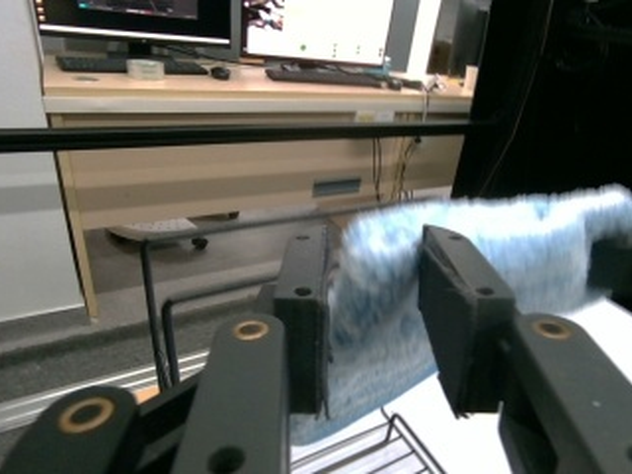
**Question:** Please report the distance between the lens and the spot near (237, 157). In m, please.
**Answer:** Around 1.4 m

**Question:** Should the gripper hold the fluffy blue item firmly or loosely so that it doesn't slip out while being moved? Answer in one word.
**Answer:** Firmly

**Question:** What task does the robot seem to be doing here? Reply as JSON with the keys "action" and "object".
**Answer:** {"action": "holding or moving with the gripper", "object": "light blue fluffy cloth"}

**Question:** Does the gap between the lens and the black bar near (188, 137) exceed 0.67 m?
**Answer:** Yes

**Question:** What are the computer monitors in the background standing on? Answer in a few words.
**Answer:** A pale wooden desk

